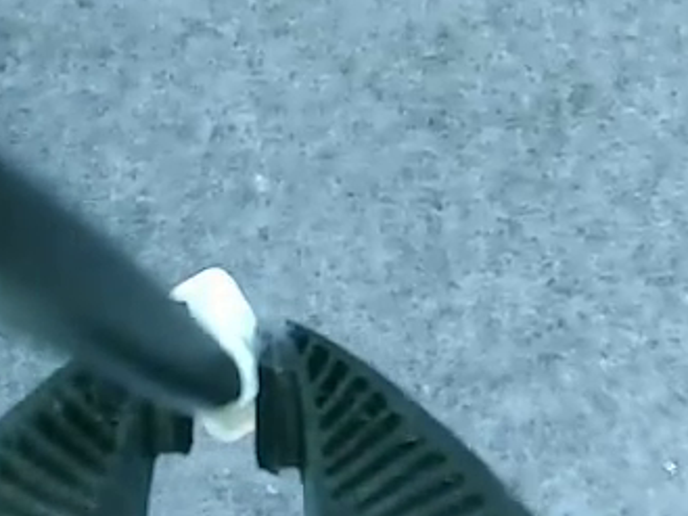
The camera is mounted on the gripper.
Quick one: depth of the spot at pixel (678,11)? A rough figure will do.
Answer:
Its depth is about 20 cm.
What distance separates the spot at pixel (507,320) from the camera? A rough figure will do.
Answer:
Somewhere near 20 cm.
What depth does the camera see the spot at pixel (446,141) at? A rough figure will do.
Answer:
20 cm from the camera.
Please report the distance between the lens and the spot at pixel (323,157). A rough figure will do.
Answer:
The spot at pixel (323,157) sits about 20 cm away.
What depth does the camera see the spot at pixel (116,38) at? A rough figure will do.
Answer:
Looks like 19 cm.
